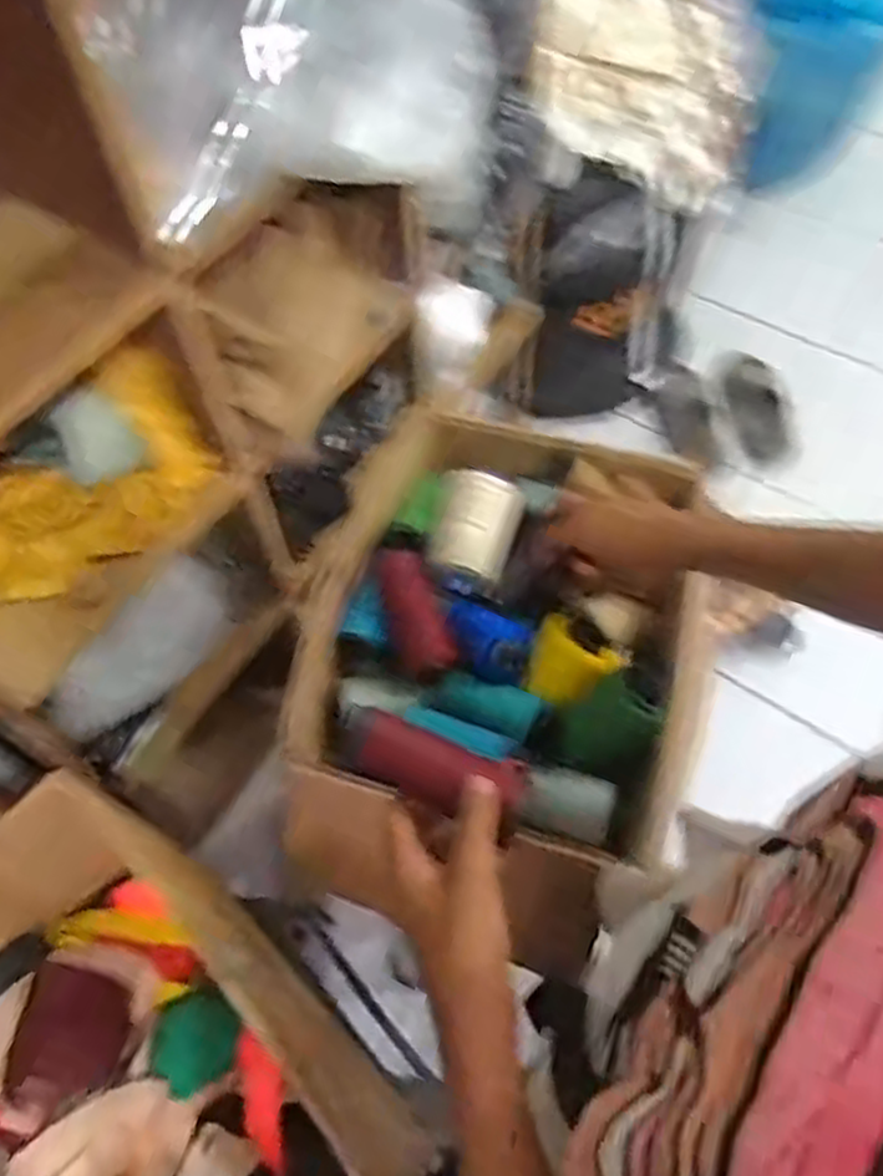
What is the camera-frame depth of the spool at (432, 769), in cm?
54.9
